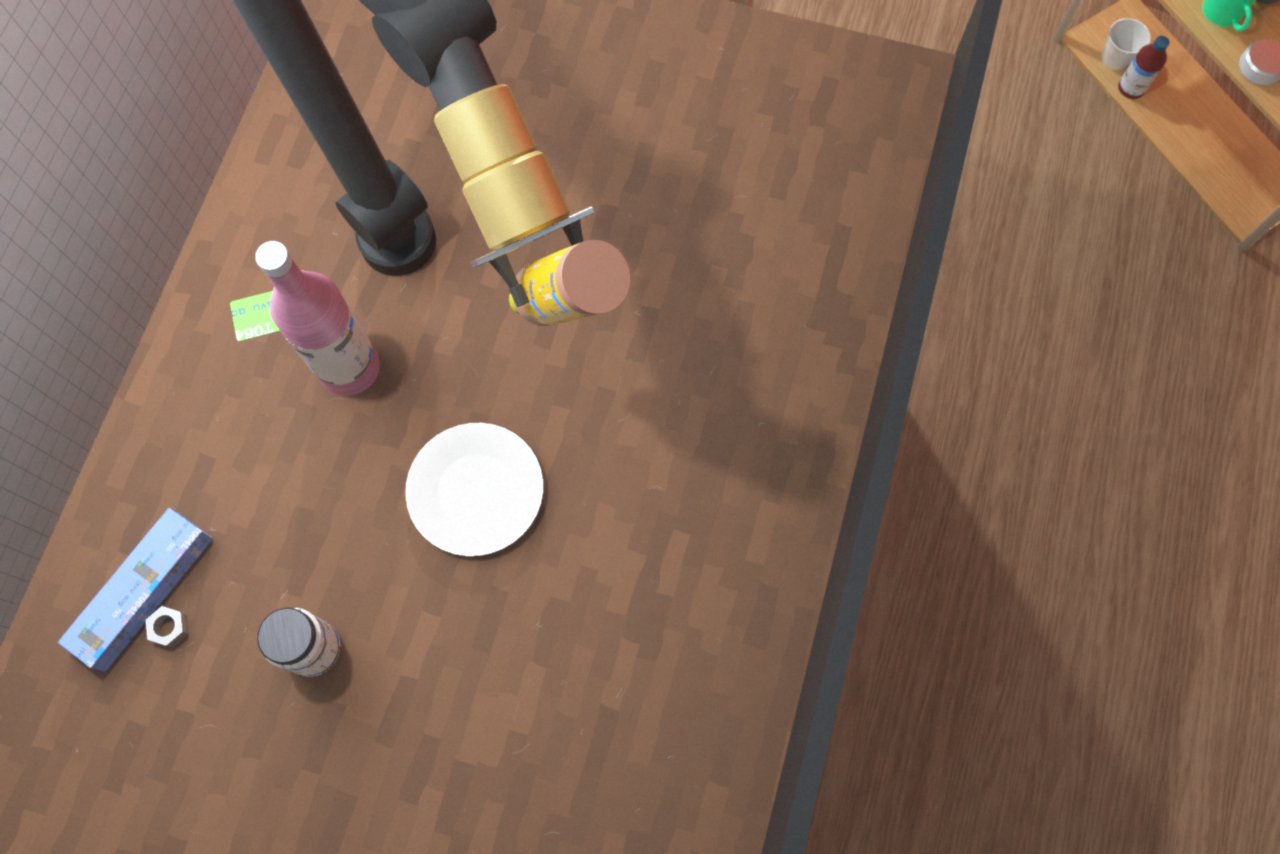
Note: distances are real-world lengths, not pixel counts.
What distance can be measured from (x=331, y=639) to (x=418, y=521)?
0.535 ft

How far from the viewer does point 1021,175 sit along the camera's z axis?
2526 millimetres

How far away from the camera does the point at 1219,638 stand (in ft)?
7.261

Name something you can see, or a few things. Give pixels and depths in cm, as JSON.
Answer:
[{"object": "box", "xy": [135, 591], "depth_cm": 129.0}, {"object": "jar", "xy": [298, 641], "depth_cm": 120.2}]

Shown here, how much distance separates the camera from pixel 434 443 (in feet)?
4.473

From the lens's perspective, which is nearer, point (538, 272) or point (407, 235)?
point (538, 272)

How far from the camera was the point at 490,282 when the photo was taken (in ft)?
4.738

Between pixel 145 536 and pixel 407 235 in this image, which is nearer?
pixel 145 536

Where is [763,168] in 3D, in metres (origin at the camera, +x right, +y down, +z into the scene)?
(0.159, -0.332, 1.490)

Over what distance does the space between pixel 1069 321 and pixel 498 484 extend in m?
1.528

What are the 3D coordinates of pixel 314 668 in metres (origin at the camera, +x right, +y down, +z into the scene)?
(-0.352, 0.261, 1.254)

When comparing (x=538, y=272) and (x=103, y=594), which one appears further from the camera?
(x=103, y=594)

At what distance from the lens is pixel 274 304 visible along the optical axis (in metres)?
1.205

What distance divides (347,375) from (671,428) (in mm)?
384

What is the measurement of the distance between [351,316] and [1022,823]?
1.562 metres

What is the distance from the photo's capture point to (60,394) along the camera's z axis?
1.700m

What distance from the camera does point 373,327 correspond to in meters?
1.427

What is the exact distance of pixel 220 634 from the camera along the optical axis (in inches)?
51.66
